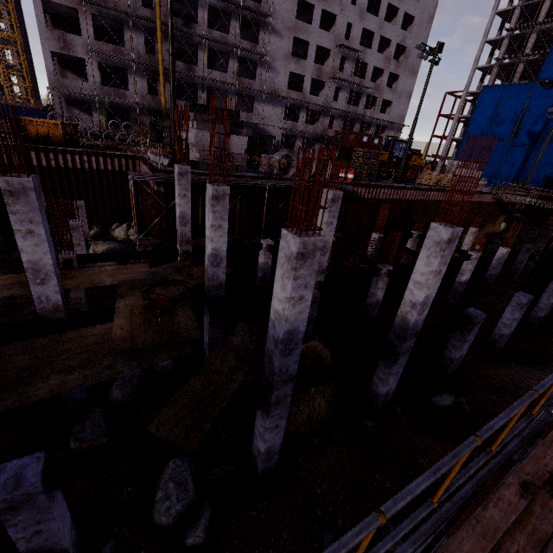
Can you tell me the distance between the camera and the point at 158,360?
741 centimetres

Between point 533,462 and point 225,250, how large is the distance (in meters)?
8.98

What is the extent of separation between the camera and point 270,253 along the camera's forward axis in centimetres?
1661

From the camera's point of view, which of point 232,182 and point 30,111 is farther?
point 30,111

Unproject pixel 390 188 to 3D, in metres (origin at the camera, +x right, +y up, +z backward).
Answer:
(10.87, 8.39, -26.45)

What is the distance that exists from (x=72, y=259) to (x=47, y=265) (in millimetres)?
5199

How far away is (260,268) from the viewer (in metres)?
17.7

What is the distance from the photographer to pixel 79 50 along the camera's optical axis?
28906 millimetres

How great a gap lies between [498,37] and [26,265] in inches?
2936

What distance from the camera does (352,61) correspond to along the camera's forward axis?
44.0 meters

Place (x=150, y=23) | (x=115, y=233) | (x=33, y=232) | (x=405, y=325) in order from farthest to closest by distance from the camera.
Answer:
(x=150, y=23) → (x=115, y=233) → (x=405, y=325) → (x=33, y=232)

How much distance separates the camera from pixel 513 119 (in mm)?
46719

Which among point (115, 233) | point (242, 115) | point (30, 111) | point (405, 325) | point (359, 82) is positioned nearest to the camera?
point (405, 325)

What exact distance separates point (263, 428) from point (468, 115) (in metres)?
69.8

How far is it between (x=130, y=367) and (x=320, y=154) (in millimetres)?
6722

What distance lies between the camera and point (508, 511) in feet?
6.93

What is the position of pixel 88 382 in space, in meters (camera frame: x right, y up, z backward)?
(-4.45, -2.50, -6.54)

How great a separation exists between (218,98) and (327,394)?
4525cm

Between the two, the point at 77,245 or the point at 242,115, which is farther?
the point at 242,115

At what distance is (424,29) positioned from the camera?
4784 centimetres

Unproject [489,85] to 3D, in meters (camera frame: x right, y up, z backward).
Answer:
(38.85, 34.91, -50.44)

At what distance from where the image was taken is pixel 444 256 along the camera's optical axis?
25.9 ft
